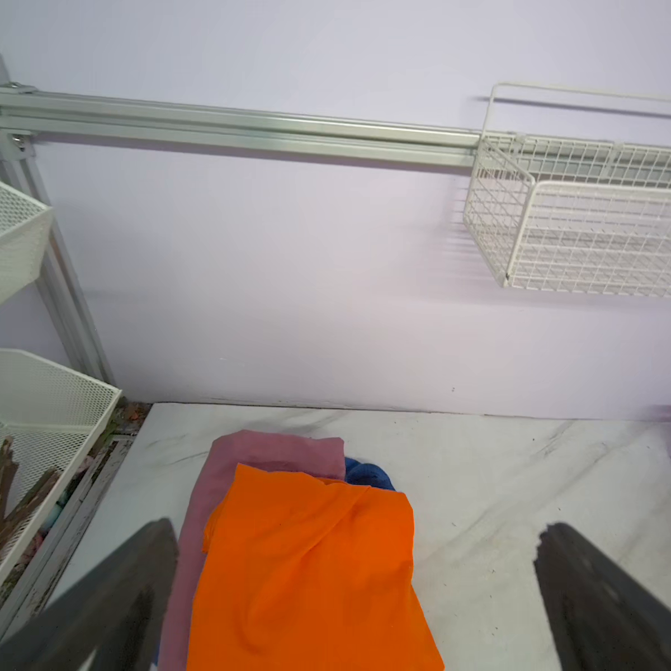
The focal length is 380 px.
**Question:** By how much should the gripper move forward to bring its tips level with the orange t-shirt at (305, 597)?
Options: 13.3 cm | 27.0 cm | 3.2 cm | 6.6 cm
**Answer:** 13.3 cm

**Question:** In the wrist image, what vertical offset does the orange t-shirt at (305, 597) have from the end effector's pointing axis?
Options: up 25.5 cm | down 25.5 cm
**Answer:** down 25.5 cm

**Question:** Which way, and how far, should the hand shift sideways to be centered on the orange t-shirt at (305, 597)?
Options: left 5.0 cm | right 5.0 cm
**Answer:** left 5.0 cm

